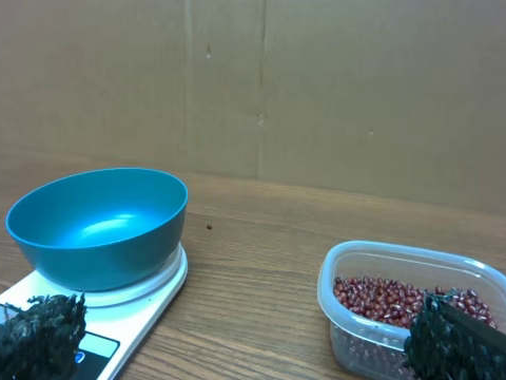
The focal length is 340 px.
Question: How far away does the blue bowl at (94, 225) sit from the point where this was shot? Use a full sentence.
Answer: The depth at the blue bowl at (94, 225) is 15.7 in.

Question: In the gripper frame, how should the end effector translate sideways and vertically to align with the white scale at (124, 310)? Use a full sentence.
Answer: The alignment correction needed for the white scale at (124, 310) in the tool frame is 4.6 in left and 6.3 in down.

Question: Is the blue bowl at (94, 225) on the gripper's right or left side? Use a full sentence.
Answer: Compared with the jaws, the blue bowl at (94, 225) is off to the left.

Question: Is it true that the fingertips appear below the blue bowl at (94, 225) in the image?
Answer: Yes.

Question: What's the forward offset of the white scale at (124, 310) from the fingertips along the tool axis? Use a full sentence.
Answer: Moving straight along its axis, the tool tip reaches the level of the white scale at (124, 310) after 6.5 in.

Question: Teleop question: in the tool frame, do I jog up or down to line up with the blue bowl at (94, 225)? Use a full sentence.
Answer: To aim directly at the blue bowl at (94, 225), the end effector must shift, in its own frame, down.

